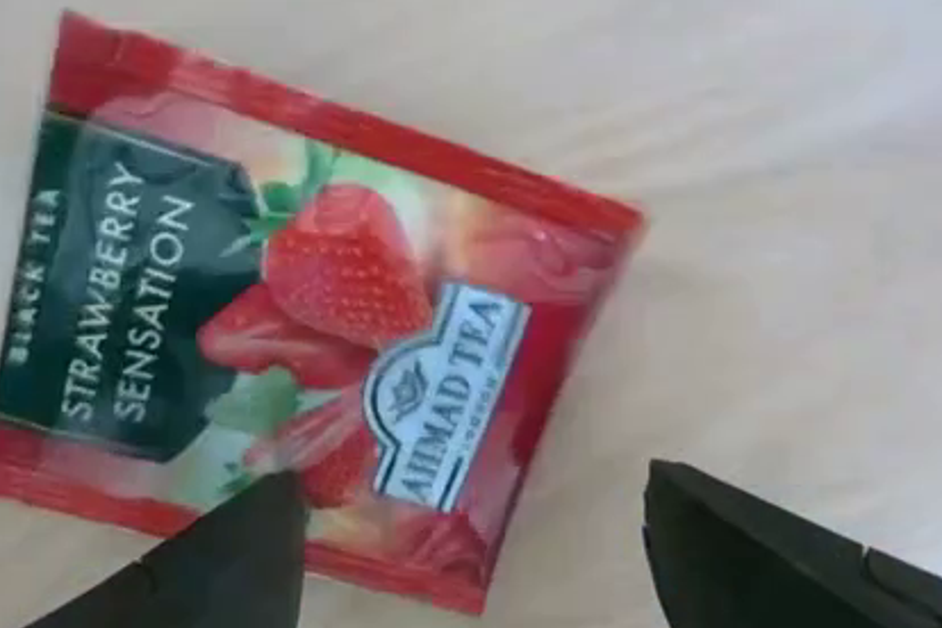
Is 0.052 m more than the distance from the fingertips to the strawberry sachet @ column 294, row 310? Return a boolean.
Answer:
True
